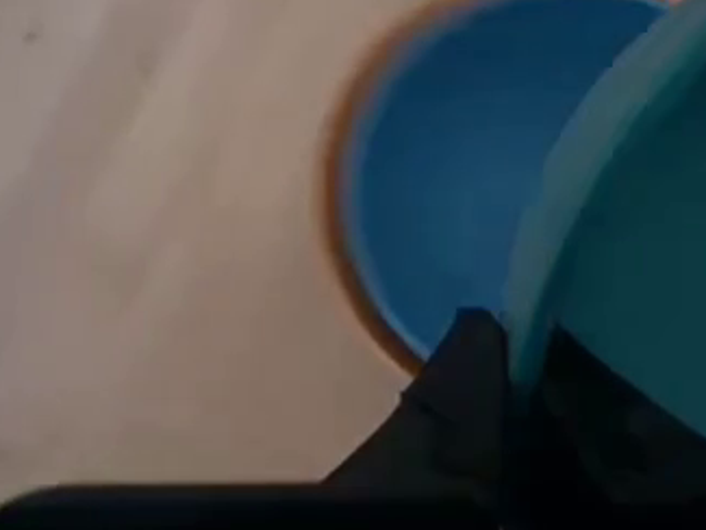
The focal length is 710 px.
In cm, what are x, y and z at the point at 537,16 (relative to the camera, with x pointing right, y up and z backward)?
(6.6, 8.9, -24.0)

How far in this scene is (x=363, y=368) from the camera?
0.31m

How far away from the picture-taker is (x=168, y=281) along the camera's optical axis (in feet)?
1.12

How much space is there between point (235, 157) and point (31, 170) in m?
0.10

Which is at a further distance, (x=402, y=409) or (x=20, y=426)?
(x=20, y=426)

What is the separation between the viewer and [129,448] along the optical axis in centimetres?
32.7

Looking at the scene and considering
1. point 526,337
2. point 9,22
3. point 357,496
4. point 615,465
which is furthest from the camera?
point 9,22

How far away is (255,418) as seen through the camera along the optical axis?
12.53 inches

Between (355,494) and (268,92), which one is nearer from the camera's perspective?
(355,494)

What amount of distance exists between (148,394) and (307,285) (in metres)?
0.09

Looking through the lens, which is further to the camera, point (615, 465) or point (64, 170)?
point (64, 170)

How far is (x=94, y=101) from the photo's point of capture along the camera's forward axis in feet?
1.21

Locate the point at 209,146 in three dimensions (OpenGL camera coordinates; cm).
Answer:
(-6.9, 5.8, -35.1)

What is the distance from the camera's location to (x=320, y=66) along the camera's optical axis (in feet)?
1.15

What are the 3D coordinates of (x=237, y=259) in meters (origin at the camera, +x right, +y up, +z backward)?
(-0.052, 0.003, -0.336)

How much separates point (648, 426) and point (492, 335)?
1.14 inches

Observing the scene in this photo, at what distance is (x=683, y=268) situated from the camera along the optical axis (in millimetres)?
115

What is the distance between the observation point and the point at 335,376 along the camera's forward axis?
1.035 ft

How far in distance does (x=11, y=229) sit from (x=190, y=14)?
138mm

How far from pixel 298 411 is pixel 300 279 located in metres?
0.06

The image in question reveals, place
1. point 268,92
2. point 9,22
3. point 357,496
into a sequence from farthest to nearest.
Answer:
point 9,22 → point 268,92 → point 357,496

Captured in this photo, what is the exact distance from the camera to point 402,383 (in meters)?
0.31

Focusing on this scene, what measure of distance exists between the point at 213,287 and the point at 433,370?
0.26 m
